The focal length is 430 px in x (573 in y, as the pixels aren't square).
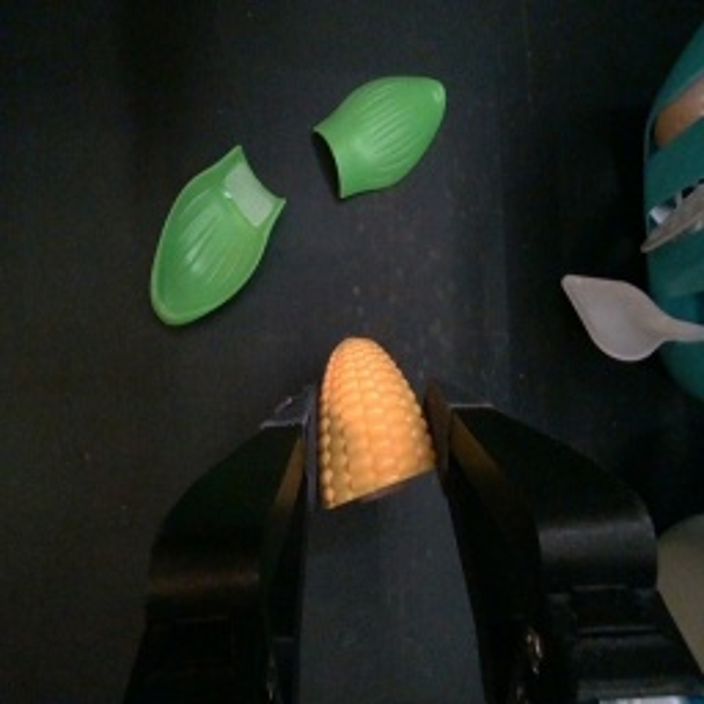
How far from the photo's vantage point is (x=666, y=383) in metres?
0.246

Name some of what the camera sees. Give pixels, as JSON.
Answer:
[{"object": "black table", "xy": [111, 108]}]

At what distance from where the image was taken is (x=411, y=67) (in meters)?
0.228

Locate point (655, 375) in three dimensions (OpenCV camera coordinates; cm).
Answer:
(17.3, 1.1, 24.5)

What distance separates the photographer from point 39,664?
17.6 cm

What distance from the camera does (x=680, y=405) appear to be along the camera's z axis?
0.246 m

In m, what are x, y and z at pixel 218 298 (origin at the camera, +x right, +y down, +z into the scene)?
(-0.060, -0.017, 0.190)

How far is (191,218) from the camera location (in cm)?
18.7

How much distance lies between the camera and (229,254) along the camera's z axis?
0.190 meters

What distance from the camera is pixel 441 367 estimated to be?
0.218m

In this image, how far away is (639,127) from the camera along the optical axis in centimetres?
25.6
